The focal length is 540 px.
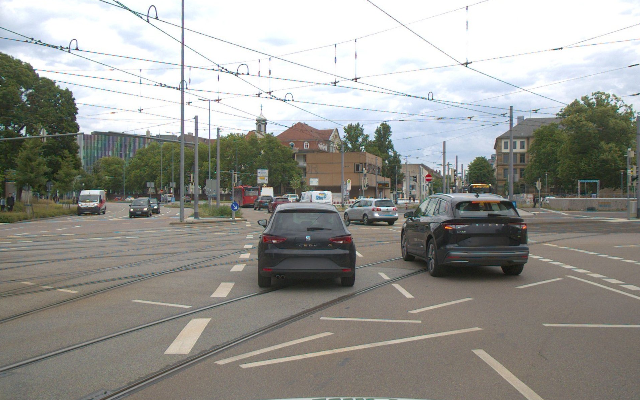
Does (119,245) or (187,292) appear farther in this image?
(119,245)

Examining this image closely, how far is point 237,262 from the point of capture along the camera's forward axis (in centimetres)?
1312

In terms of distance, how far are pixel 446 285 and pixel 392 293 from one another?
1274 millimetres

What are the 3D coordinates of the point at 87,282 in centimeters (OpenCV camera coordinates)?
(-425, 144, 996)

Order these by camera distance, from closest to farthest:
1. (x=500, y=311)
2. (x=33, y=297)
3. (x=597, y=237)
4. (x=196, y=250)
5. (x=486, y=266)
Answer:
(x=500, y=311) < (x=33, y=297) < (x=486, y=266) < (x=196, y=250) < (x=597, y=237)

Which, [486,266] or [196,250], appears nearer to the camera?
[486,266]

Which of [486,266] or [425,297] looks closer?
[425,297]

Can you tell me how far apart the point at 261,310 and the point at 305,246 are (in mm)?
1518

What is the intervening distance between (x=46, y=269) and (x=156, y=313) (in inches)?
211

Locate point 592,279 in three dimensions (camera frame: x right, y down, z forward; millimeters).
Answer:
(5048, 1404, 9991)

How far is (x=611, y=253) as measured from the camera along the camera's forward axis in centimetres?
1444

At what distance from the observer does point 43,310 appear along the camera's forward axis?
7659mm

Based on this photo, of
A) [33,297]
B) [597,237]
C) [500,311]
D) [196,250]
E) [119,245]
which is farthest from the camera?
[597,237]

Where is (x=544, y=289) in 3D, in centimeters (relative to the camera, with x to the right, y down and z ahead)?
(377, 143, 910)

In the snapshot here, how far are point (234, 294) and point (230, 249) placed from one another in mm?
7828

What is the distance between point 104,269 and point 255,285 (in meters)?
4.32

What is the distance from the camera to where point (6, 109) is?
242 ft

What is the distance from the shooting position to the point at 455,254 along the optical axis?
9851mm

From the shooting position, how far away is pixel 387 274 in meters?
11.0

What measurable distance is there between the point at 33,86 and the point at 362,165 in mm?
48896

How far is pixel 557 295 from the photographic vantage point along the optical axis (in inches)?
331

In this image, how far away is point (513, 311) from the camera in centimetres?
724

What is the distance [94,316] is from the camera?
7175mm
